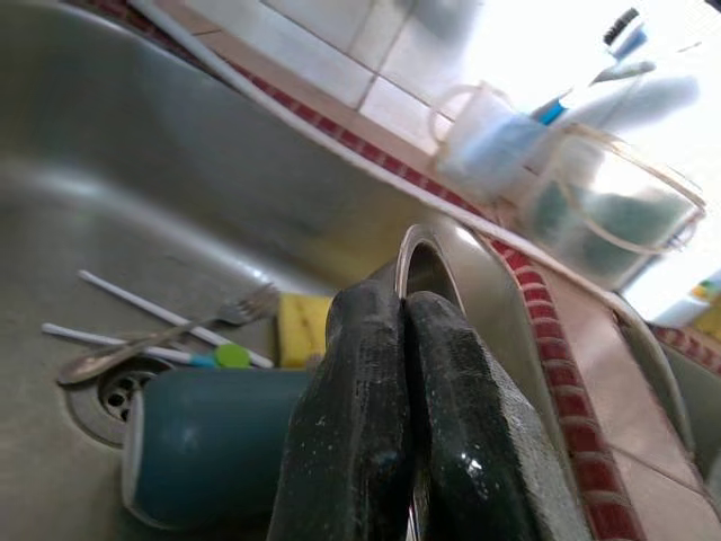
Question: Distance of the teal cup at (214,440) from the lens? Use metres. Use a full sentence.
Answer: Measured from the camera, the teal cup at (214,440) is 0.216 meters away.

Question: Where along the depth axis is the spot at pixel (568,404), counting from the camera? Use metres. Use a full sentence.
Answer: The estimated depth of the spot at pixel (568,404) from the camera is 0.231 meters.

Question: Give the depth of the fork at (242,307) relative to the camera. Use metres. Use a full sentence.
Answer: In camera coordinates, the fork at (242,307) has a depth of 0.378 meters.

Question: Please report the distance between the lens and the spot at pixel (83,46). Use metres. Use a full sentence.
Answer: The camera is separated from the spot at pixel (83,46) by 0.307 meters.

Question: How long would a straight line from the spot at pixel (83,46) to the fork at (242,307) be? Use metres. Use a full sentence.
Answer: From the spot at pixel (83,46) to the fork at (242,307) it is 0.217 meters.

